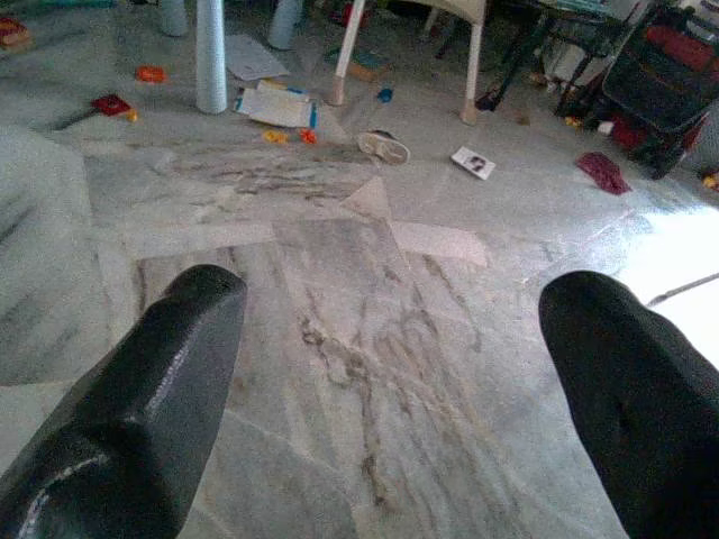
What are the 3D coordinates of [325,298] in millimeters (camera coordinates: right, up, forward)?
(-83, -57, 973)

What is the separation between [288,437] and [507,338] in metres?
0.547

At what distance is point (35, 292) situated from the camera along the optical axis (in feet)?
2.672

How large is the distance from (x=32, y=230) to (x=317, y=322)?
584 millimetres

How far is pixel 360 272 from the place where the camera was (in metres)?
1.044

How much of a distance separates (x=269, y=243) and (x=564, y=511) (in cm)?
79.1

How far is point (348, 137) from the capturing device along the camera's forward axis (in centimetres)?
136.2

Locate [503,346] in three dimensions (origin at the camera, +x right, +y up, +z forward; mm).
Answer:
(316, -169, 1031)

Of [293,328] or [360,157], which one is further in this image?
[360,157]

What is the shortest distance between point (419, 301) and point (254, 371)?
40.3 cm

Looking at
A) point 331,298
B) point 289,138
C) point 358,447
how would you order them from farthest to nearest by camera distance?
point 289,138, point 331,298, point 358,447

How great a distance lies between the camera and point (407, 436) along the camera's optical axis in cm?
84.0

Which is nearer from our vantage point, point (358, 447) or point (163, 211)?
point (358, 447)

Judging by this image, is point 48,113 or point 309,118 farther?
point 309,118

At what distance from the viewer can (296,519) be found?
27.89 inches

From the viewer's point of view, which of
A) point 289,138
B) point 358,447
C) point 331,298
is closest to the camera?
point 358,447

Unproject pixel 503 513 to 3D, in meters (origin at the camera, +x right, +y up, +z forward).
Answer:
(0.246, -0.427, 0.800)

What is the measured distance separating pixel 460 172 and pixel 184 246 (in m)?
0.856

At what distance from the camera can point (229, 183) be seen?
1.104 meters

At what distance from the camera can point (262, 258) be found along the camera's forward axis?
3.245 feet

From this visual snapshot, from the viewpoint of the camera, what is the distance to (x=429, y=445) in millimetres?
841

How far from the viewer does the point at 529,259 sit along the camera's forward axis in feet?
4.103

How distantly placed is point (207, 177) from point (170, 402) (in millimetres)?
1115
